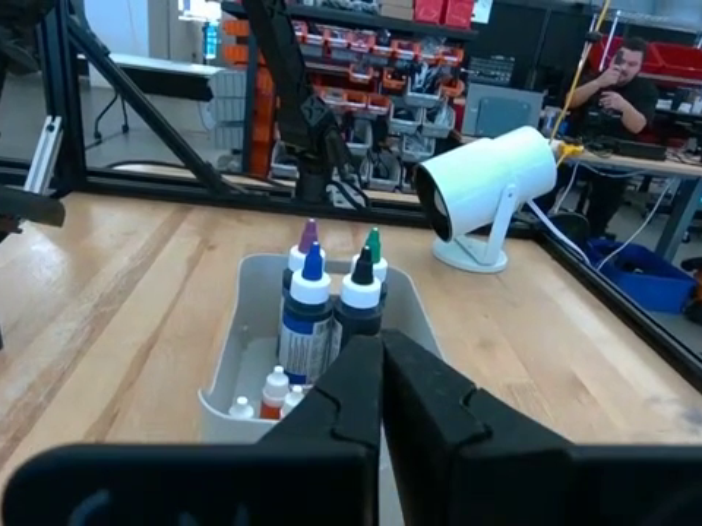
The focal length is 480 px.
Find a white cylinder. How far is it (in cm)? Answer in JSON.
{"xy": [462, 177], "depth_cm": 56.5}
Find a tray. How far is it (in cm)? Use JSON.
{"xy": [247, 358], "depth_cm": 39.3}
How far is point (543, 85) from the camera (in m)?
3.773
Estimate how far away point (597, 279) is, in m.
0.607
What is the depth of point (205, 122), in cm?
295.2
